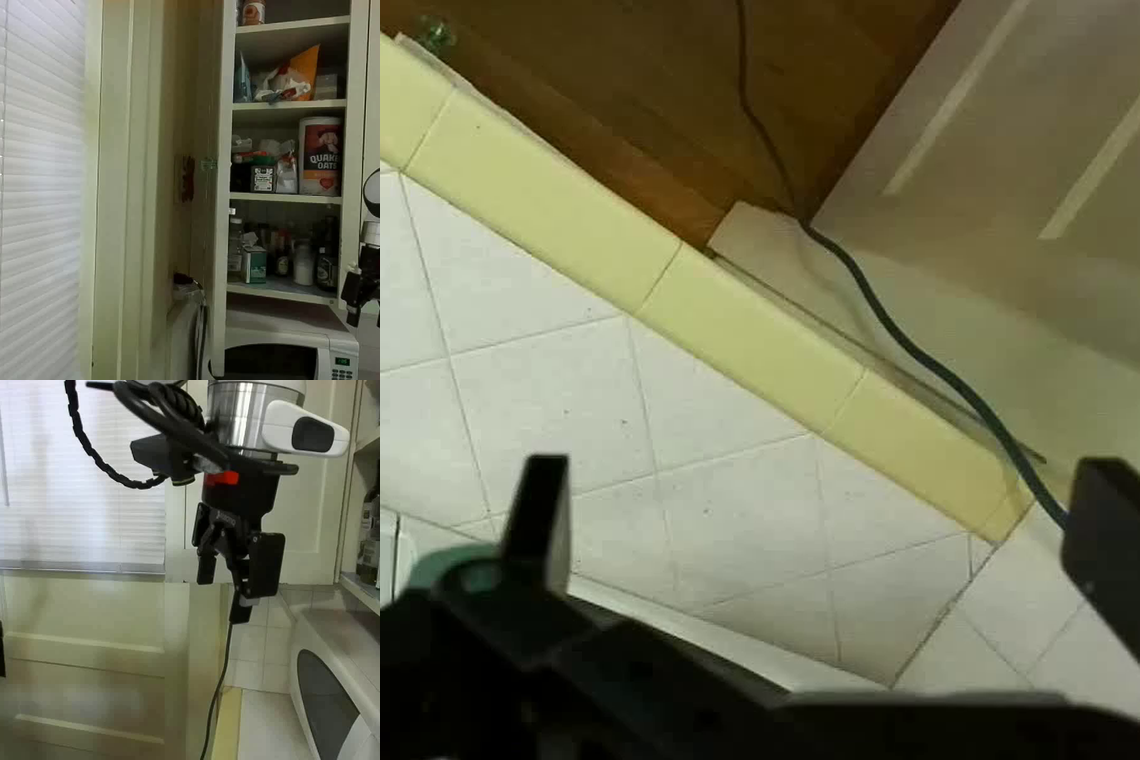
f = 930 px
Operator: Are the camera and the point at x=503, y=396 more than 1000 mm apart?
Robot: No.
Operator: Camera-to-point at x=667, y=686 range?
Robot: Approximately 88 mm.
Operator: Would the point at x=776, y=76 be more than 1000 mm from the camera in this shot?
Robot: Yes.
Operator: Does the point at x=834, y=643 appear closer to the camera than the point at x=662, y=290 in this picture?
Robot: No.
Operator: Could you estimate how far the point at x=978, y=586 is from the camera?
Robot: Approximately 703 mm.
